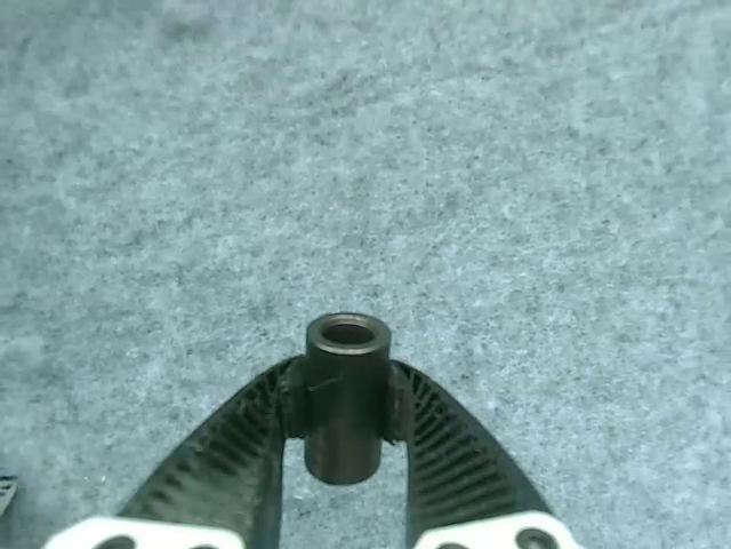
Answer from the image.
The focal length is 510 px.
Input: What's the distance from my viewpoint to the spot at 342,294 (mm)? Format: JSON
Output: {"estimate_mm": 166}
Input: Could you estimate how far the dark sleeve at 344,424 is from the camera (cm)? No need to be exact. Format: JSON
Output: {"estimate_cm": 11}
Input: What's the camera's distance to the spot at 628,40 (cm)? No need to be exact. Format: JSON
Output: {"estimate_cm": 17}
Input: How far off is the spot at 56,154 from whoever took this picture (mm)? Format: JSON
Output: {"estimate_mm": 167}
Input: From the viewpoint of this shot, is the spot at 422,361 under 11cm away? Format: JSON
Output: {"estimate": false}
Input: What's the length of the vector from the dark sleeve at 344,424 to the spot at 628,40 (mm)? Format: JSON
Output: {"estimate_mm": 150}
